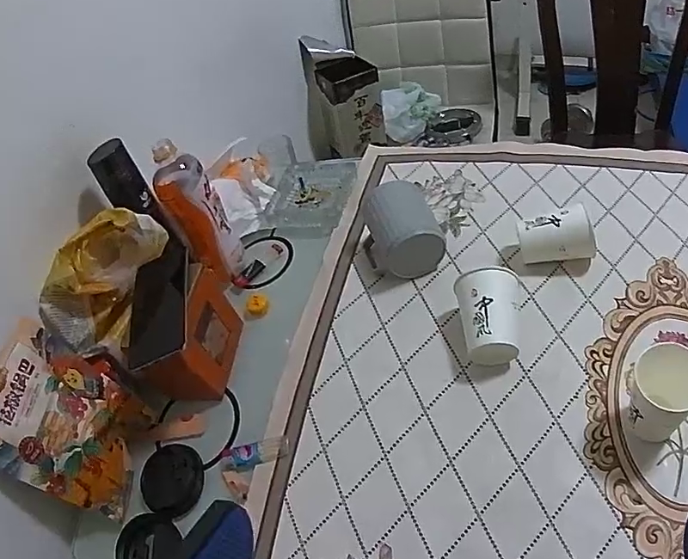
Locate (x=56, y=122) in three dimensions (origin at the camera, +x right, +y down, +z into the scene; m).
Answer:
(-0.385, -0.211, 0.597)

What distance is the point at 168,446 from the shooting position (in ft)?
1.997

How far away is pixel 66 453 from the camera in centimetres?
52.2

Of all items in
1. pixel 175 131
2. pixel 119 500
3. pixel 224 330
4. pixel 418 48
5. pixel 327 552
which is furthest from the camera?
pixel 418 48

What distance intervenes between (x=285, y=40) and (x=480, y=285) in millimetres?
886

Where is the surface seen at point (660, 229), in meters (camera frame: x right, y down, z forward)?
(0.429, -0.081, 0.631)

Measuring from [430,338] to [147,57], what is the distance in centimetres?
61.4

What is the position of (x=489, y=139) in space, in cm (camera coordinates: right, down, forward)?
(38.2, -38.9, 137.2)

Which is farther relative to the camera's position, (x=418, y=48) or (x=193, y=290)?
(x=418, y=48)

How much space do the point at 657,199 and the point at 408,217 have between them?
37.4 cm

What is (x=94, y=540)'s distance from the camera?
1.831 feet

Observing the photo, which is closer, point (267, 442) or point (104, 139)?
point (267, 442)

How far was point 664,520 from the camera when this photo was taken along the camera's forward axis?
397 millimetres

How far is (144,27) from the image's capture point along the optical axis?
72.4 cm

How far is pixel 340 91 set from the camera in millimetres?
1223

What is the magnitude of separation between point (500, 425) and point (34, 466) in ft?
1.737

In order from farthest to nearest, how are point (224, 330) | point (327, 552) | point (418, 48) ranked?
point (418, 48) → point (224, 330) → point (327, 552)

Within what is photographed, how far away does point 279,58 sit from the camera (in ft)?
3.771

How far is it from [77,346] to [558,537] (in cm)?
58.8

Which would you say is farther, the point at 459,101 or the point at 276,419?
the point at 459,101

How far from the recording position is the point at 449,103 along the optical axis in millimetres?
1533

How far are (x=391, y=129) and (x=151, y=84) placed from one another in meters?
0.752

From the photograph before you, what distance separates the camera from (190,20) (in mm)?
828
